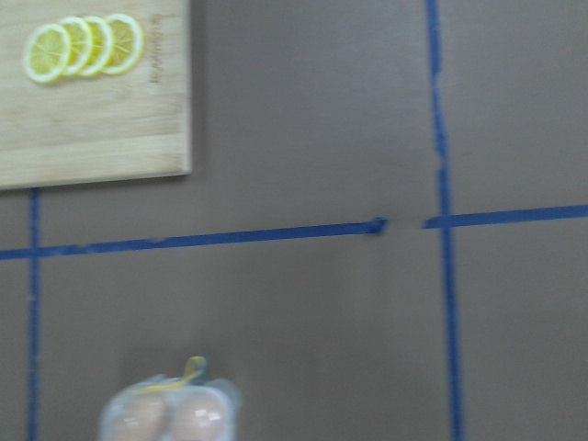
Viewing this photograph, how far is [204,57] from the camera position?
1.346ft

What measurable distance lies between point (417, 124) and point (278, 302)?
20.1cm

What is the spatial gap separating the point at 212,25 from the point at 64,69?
15.1 centimetres

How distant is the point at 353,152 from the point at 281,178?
69 mm

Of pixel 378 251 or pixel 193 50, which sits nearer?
pixel 378 251

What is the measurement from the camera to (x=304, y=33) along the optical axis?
1.302 feet

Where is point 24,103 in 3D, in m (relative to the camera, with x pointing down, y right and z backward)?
(-0.115, -0.269, -0.421)

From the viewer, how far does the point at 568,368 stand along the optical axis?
0.345 m

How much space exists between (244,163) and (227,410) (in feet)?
0.708

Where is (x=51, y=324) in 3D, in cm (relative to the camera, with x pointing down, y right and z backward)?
(10.4, -24.0, -41.8)

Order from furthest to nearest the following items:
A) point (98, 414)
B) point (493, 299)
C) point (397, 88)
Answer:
1. point (98, 414)
2. point (397, 88)
3. point (493, 299)

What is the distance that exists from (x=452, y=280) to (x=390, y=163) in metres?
0.114

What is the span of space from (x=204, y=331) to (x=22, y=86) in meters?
0.303

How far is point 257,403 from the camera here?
0.381 metres

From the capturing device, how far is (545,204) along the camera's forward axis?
35.5cm

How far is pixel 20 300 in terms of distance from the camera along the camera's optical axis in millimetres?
424

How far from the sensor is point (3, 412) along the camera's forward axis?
16.53 inches

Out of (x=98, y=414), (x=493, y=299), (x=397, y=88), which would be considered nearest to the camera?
(x=493, y=299)

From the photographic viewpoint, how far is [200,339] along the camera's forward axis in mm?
393

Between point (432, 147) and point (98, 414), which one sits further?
point (98, 414)

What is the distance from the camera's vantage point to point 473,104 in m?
0.369

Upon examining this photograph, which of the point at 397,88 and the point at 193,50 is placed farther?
the point at 193,50

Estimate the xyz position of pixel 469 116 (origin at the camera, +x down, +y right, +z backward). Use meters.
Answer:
(-0.089, 0.152, -0.369)
